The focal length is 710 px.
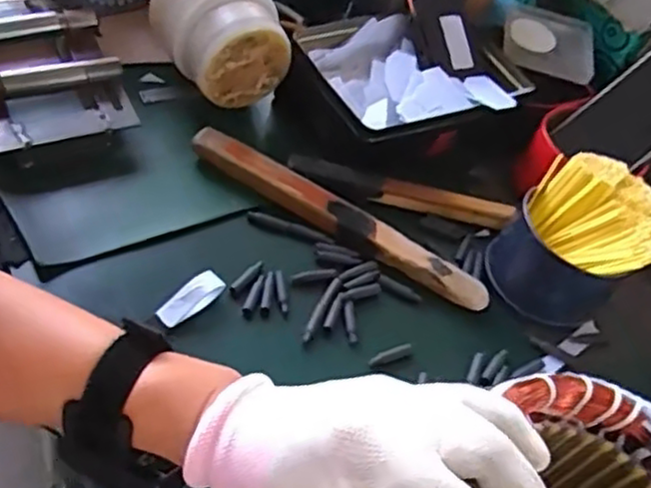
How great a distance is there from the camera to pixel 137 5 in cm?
74.7

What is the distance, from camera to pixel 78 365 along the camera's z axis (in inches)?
12.85

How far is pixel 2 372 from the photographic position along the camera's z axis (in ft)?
1.049

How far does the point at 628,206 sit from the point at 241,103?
0.341 m

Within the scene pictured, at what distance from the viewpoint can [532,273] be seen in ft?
2.011

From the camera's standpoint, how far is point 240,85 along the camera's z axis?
25.68 inches

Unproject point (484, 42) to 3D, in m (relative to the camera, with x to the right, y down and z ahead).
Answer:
(0.173, -0.224, 0.820)

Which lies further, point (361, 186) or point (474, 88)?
point (474, 88)

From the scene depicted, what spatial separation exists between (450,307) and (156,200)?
26.0 centimetres

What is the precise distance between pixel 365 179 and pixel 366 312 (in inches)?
5.11

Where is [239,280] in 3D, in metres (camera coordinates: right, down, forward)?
(-0.070, 0.029, 0.558)

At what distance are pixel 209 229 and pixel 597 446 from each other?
1.091ft

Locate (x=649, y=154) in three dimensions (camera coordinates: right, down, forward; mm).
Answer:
(296, -83, 705)

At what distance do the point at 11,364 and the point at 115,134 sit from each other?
12.44 inches

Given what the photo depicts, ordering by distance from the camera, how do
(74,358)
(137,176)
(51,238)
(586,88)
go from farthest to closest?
1. (586,88)
2. (137,176)
3. (51,238)
4. (74,358)

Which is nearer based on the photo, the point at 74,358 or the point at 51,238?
the point at 74,358

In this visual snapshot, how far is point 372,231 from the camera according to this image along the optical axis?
605 mm

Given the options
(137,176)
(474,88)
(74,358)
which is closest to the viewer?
(74,358)

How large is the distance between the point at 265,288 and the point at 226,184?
0.372 feet

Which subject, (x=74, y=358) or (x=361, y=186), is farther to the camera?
(x=361, y=186)

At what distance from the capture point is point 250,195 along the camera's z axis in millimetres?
617

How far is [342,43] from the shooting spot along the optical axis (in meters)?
0.721

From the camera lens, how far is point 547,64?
0.830 m
